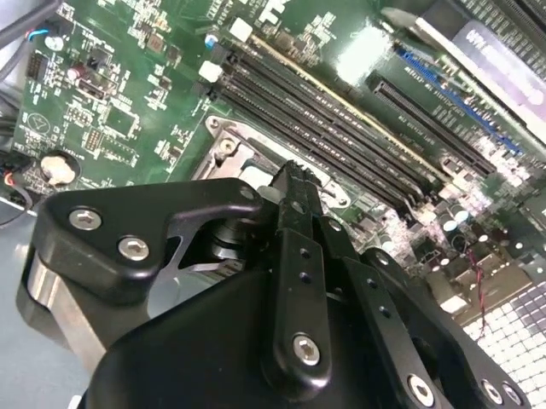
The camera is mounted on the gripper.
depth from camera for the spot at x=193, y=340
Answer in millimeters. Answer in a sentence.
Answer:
The spot at x=193, y=340 has a depth from the camera of 62mm.
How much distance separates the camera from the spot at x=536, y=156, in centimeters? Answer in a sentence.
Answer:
The camera sees the spot at x=536, y=156 at a depth of 19.5cm.
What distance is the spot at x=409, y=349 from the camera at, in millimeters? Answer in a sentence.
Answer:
The estimated depth of the spot at x=409, y=349 from the camera is 74mm.
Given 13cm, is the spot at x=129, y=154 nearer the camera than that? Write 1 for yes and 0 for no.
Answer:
0
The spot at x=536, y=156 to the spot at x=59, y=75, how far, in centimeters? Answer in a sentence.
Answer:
The direct distance between the spot at x=536, y=156 and the spot at x=59, y=75 works out to 27.1cm.
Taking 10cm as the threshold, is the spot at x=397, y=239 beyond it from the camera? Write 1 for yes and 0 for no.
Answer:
1
